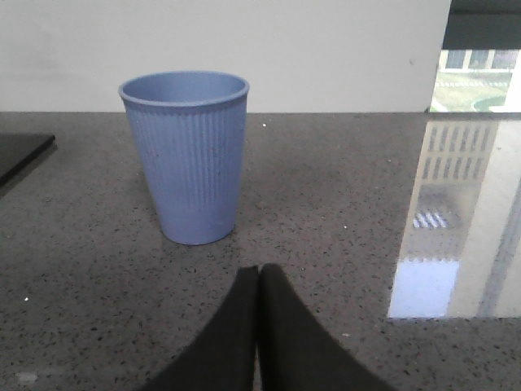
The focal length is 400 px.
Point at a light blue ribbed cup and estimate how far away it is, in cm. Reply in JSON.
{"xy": [187, 116], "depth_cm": 22.7}
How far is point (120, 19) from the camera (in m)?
0.489
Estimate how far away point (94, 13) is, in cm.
48.6
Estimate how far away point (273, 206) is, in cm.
33.5
